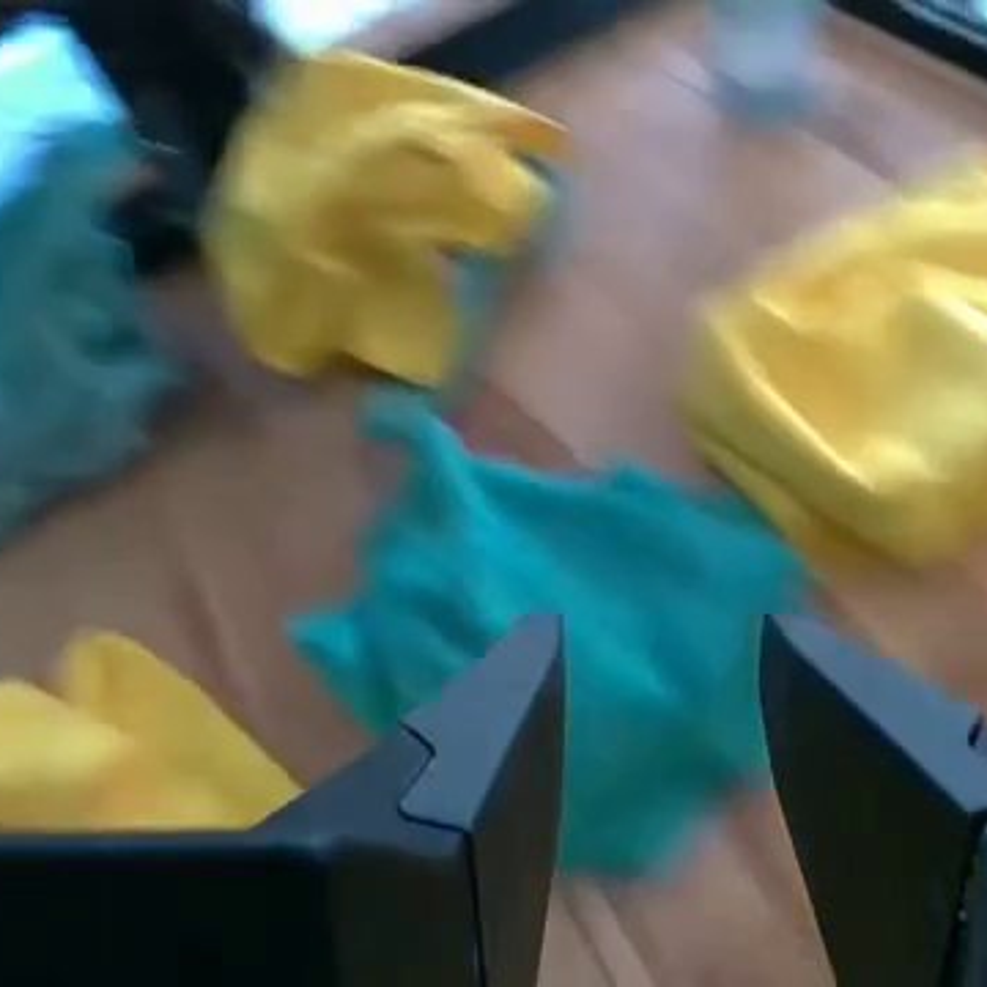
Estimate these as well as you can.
Depth-wise, along the approach, the teal towel at <623, 552> lies in front of the fingers by 0.202 metres.
To bring the fingertips to the yellow cloth at <374, 182>, the gripper must move 0.116 metres left, 0.047 metres up and 0.361 metres forward.
The distance separating the yellow towel at <917, 355> from the fingertips is 0.272 metres.
